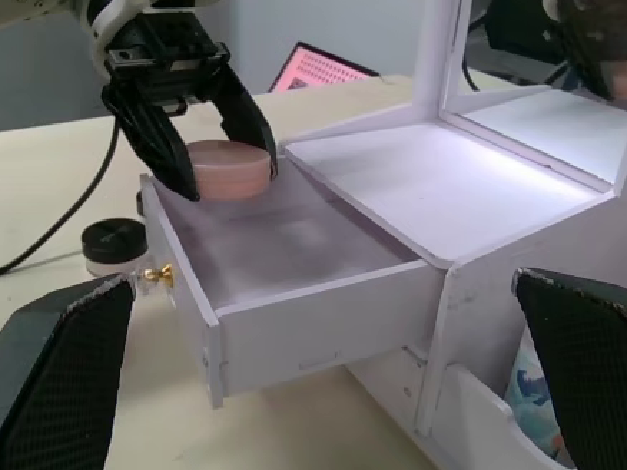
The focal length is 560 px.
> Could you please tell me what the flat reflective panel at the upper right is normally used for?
Looking at one's reflection
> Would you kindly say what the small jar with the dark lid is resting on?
The table
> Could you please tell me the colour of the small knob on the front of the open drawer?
Gold
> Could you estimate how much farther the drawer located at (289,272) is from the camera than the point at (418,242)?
Subtracting the depth of the point at (418,242) from that of the drawer located at (289,272) gives 5.8 centimetres.
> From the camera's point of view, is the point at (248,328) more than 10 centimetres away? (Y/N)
Y.
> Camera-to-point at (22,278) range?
The point at (22,278) appears at a camera distance of 40.6 centimetres.
